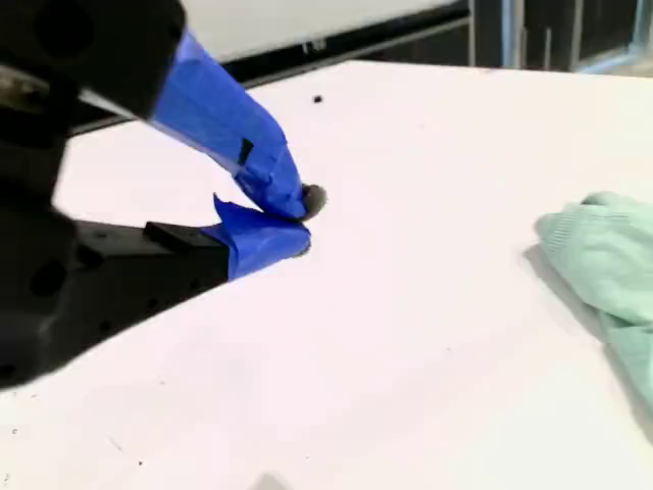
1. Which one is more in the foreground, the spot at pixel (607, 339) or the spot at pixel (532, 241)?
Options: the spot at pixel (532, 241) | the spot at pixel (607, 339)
the spot at pixel (607, 339)
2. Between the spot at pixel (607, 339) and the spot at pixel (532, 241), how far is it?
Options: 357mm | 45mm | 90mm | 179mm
90mm
